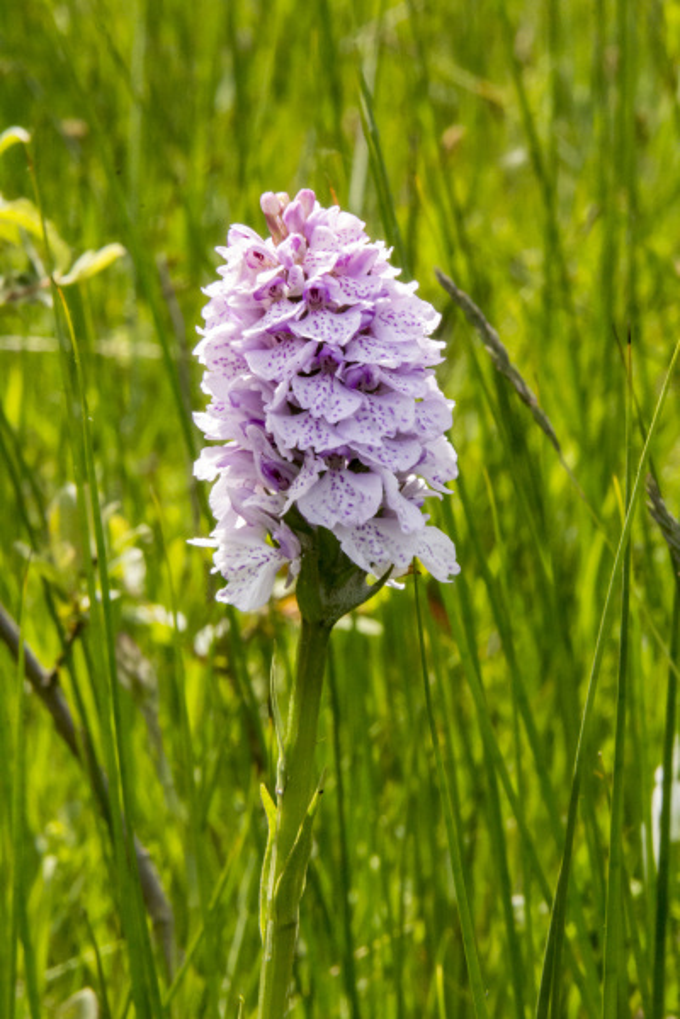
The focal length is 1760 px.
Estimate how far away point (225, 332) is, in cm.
24.3
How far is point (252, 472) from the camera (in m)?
0.24
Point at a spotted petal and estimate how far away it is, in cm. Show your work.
Location: (342, 498)
Edge pixels: (300, 508), (381, 489)
Apparent size = sqrt((381 - 300)^2 + (508 - 489)^2) = 83 px
Real size: about 1.1 cm
Distance from the camera = focal length * real size / apparent size = 1760 * 1.1 / 83 = 23.3 cm
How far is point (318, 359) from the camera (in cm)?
24.0
